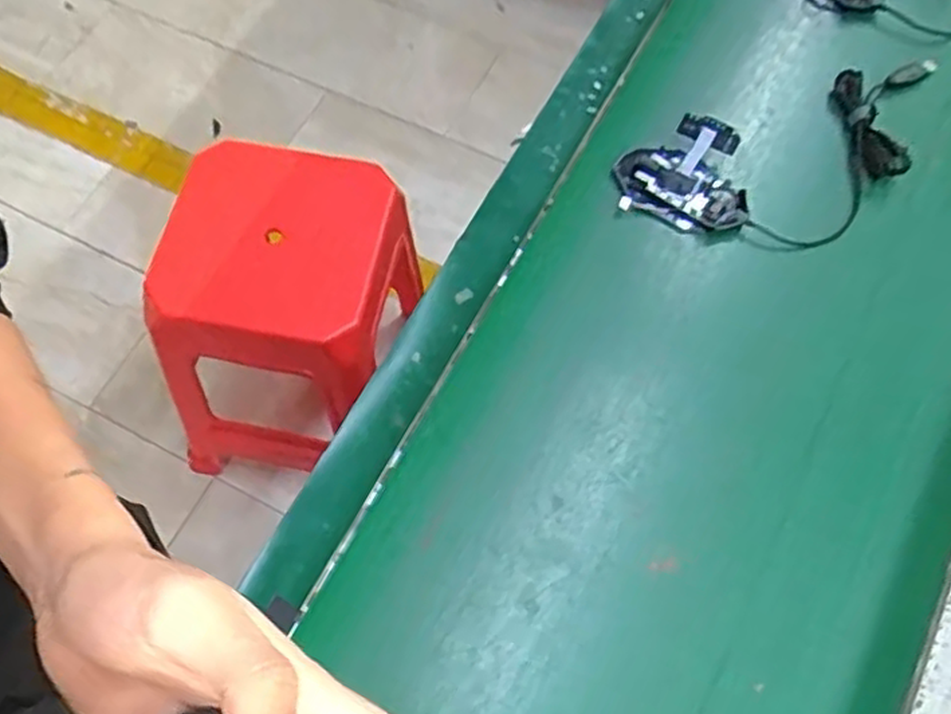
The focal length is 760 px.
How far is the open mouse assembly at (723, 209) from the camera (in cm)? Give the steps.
Endpoints: (613, 168), (931, 78)
Real size ≈ 29.4 cm
Size in pixels = √((931 - 613)² + (168 - 78)²) = 330 px
Depth = focal length × real size / size in pixels = 760 × 29.4 / 330 = 67.7 cm
